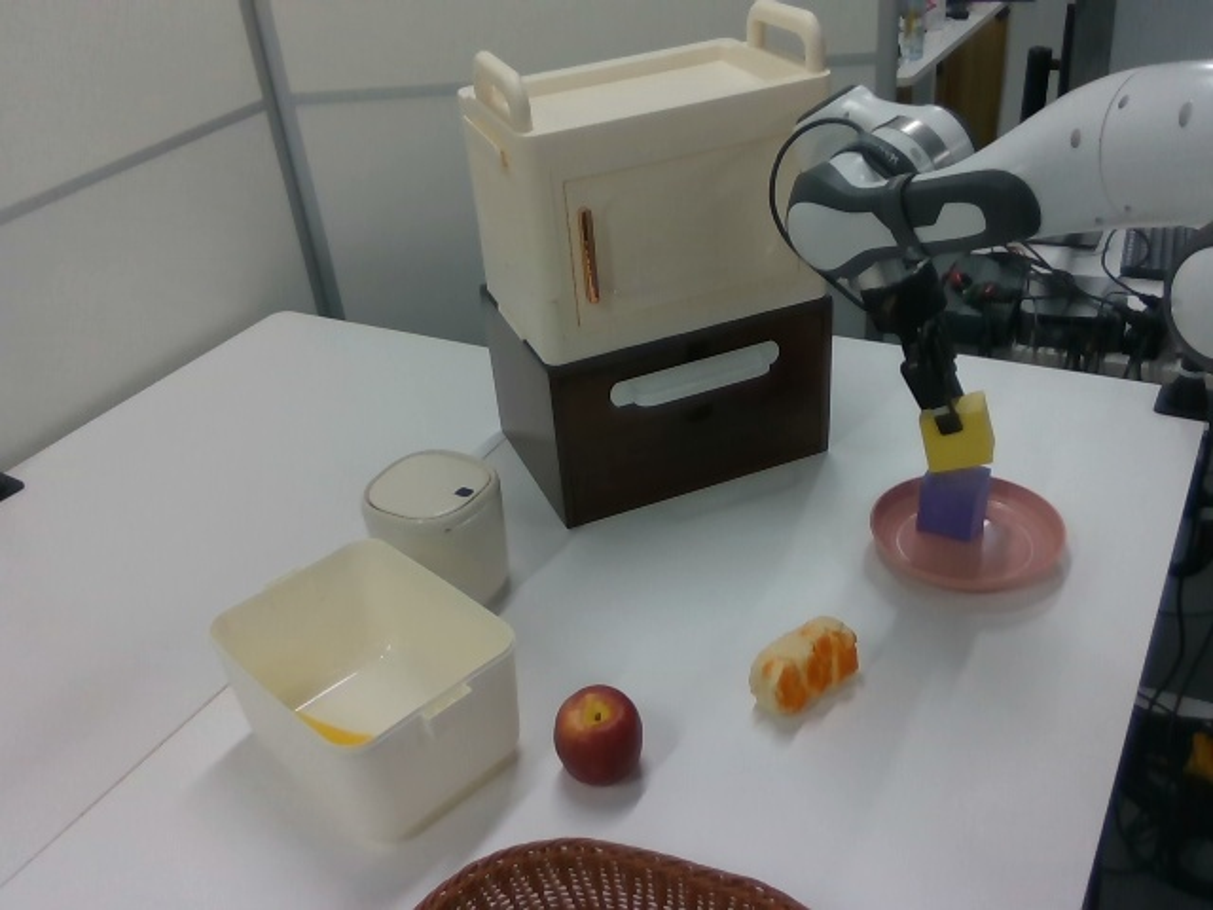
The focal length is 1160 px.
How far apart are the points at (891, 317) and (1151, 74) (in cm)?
39.9
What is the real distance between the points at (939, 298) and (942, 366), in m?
0.07
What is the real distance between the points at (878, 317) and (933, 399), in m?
0.10
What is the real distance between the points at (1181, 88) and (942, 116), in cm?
28.6
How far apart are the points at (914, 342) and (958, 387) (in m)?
0.11
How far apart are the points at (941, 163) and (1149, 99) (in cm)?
25.0
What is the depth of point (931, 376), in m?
1.13
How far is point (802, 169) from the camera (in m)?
1.10
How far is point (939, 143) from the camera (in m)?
0.99
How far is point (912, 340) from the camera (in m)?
1.14
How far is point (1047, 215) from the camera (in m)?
0.83
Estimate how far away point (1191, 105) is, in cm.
72.6
